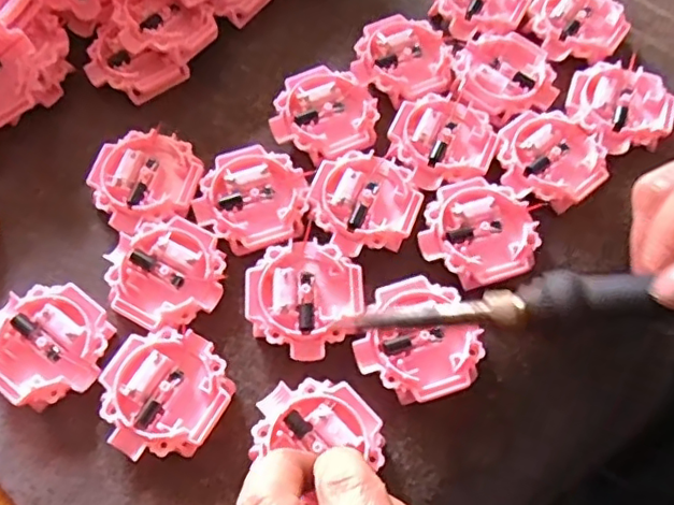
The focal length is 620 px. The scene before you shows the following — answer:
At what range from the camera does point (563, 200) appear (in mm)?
305

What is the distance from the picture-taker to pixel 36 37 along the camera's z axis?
1.068 ft

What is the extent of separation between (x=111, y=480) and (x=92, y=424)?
0.082 feet

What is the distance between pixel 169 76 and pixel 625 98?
24.3 centimetres

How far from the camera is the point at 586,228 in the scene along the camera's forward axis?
31.1 cm

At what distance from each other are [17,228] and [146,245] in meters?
0.07

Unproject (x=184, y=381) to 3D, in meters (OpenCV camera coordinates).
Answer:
(-0.065, 0.056, 0.262)

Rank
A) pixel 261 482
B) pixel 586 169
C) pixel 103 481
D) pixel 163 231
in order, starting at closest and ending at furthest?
pixel 261 482, pixel 103 481, pixel 163 231, pixel 586 169

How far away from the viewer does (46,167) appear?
0.32 m

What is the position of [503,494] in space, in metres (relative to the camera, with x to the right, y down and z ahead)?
(0.073, 0.106, 0.274)

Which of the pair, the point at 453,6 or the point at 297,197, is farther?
the point at 453,6

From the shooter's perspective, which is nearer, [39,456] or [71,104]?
[39,456]

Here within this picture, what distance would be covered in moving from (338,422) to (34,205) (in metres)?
0.19

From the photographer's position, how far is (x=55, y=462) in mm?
257

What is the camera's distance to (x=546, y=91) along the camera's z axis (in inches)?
13.02

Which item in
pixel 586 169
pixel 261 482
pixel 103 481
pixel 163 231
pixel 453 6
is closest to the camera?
pixel 261 482

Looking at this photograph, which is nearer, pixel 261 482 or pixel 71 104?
pixel 261 482

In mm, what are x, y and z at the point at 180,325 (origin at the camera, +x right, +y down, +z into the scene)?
(-70, 32, 271)

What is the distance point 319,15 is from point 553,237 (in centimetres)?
18.8

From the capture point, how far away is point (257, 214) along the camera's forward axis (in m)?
0.29

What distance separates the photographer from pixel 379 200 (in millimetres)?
302

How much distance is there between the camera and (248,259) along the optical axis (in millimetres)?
294

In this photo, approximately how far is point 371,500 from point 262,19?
10.88 inches
